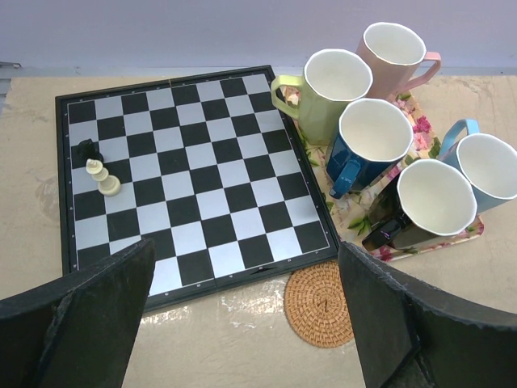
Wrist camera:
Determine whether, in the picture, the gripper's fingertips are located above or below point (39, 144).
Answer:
below
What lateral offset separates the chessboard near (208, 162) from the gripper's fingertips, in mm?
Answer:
62 mm left
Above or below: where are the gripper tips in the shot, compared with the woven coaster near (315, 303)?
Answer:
above
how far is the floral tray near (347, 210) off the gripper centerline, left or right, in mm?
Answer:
123 mm right
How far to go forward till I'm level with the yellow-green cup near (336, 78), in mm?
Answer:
295 mm
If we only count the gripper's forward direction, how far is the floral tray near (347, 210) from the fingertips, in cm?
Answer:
18.8 cm
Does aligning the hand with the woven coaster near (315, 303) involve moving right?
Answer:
yes
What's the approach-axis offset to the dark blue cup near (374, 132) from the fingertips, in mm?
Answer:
222 mm
